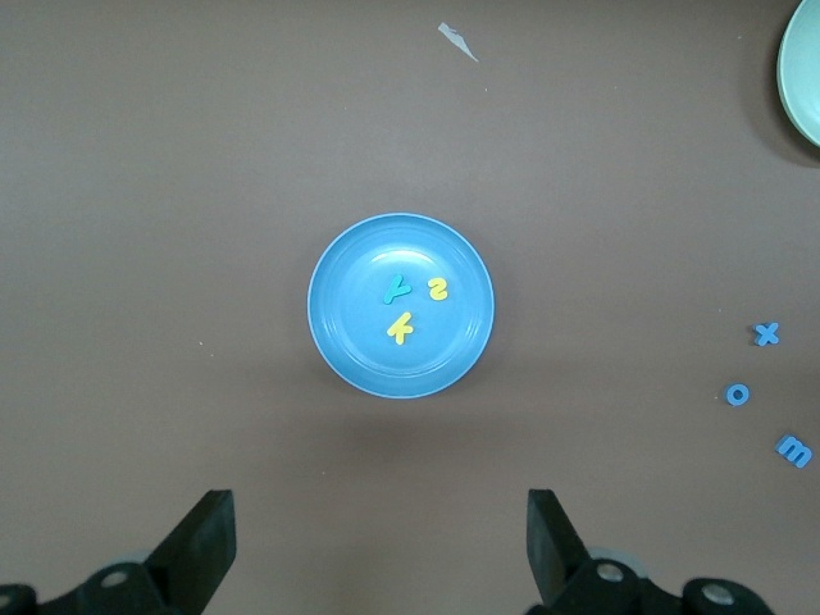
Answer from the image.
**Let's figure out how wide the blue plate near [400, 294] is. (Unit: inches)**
7.7

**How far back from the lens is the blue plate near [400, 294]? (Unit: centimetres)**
53.8

